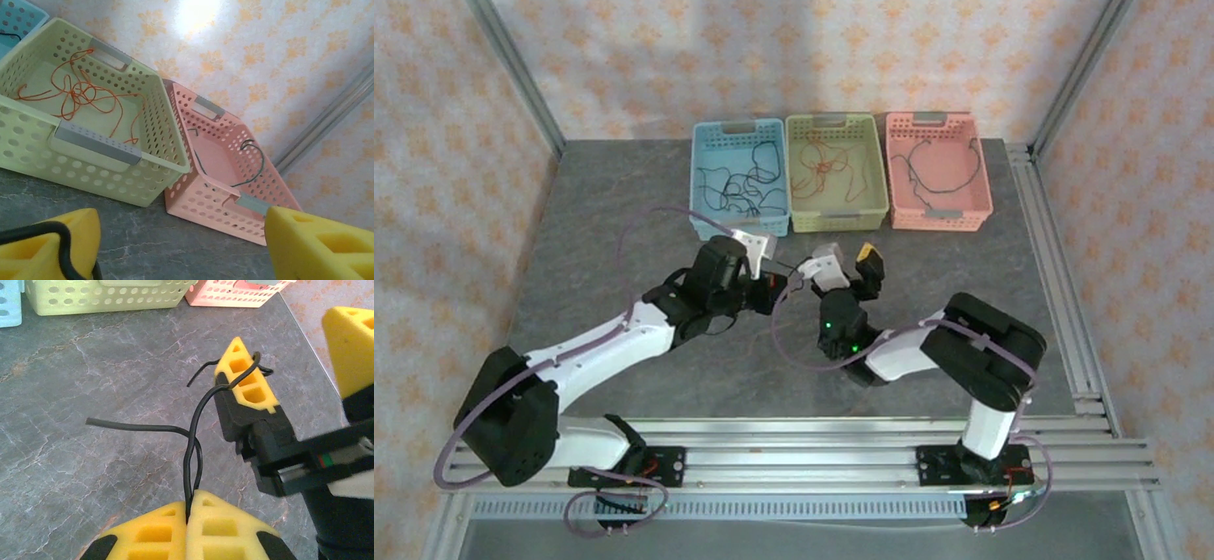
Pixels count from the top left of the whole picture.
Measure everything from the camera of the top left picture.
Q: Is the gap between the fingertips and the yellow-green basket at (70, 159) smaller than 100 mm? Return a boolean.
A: false
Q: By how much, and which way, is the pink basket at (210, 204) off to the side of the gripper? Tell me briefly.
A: Just about 38 mm right.
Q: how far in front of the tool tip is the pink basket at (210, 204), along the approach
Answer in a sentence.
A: It's 174 mm.
